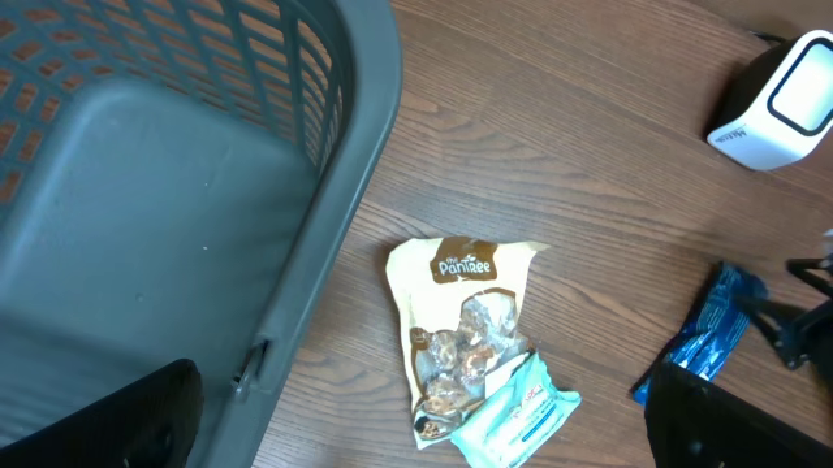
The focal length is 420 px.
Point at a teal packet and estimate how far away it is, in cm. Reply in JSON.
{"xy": [525, 411], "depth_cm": 41.0}
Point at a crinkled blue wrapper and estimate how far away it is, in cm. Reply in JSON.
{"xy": [707, 338], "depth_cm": 45.8}
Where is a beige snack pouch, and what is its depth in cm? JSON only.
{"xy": [456, 274], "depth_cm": 40.1}
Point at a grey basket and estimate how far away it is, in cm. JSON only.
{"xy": [198, 111], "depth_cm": 38.9}
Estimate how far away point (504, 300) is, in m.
0.419
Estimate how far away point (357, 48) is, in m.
0.157
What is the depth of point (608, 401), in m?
0.463
